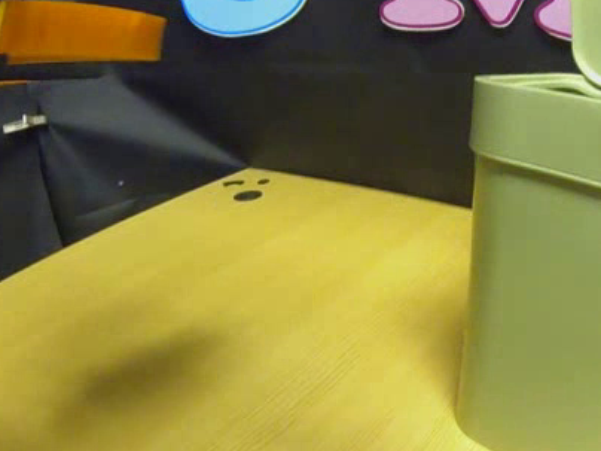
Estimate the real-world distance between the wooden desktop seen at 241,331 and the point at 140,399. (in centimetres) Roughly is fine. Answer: Around 14 centimetres, point to point.
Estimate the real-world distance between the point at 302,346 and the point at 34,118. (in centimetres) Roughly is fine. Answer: Around 84 centimetres, point to point.
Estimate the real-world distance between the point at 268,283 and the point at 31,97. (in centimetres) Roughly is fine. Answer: Around 75 centimetres, point to point.
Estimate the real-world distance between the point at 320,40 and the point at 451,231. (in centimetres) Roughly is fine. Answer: Around 39 centimetres, point to point.
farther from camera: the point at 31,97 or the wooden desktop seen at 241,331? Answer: It's the point at 31,97.
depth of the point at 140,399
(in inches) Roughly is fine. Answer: It's roughly 15 inches from the lens.
